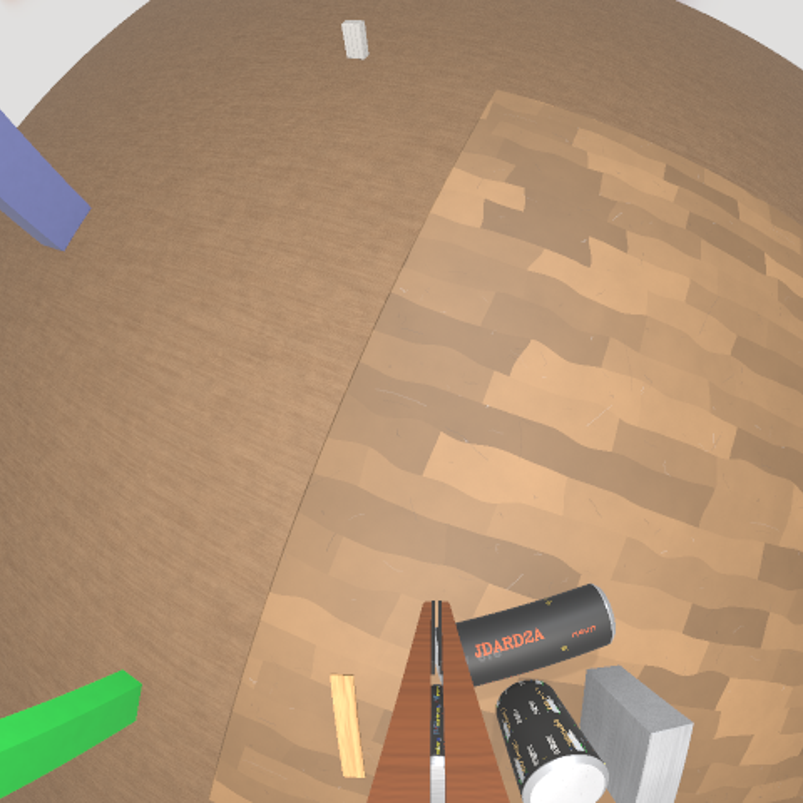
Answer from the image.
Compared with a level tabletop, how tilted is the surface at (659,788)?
~0°.

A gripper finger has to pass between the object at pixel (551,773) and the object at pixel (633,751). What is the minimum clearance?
~25 mm.

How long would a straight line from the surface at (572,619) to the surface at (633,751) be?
~109 mm.

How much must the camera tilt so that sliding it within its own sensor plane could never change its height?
~15°.

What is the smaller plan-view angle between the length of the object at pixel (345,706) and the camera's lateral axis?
~89°.

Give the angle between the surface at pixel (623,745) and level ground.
~90°.

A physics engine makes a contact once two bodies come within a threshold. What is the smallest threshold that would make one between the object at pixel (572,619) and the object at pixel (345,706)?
~74 mm.

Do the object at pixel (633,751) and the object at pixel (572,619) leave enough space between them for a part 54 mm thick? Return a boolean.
False

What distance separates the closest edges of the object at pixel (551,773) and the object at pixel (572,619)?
~19 mm.

